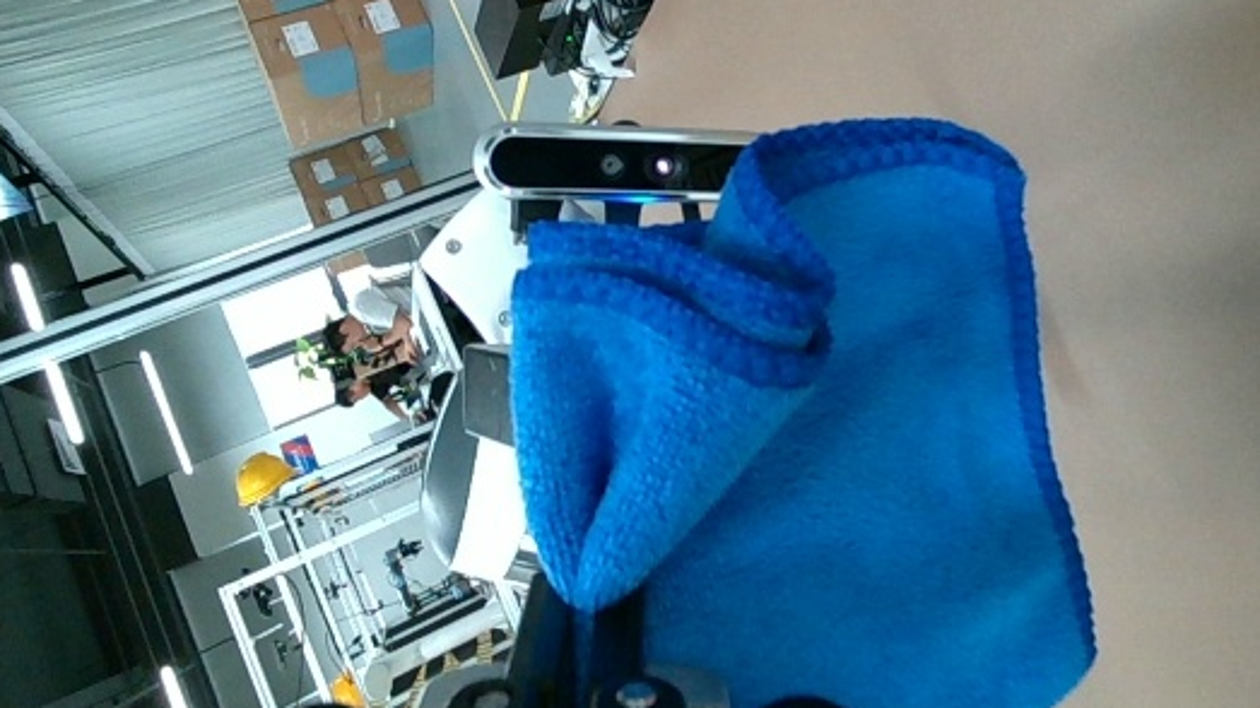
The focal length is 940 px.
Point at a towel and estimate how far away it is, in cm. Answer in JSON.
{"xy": [784, 437], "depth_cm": 16.9}
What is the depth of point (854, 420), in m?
0.17
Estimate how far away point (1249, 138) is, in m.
0.47
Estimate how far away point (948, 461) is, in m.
0.17
